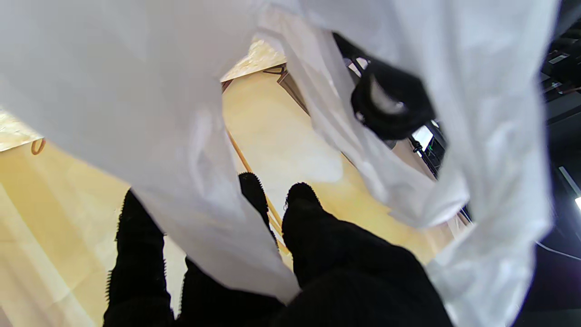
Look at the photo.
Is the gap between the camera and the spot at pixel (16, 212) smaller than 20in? Yep.
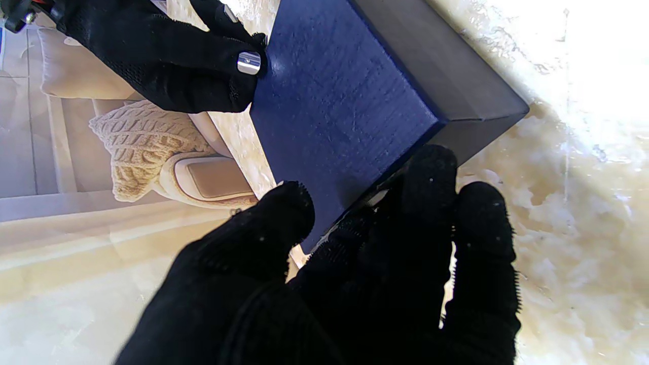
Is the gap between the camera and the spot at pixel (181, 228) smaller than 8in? Nope.
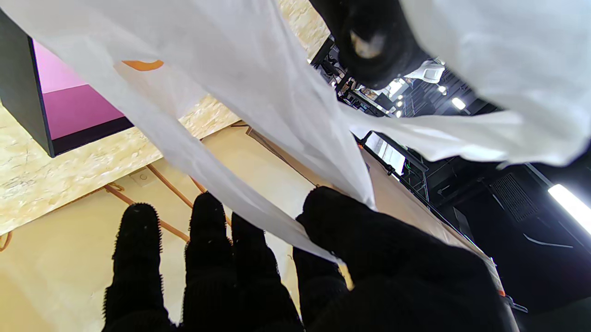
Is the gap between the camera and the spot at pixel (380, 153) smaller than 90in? Yep.
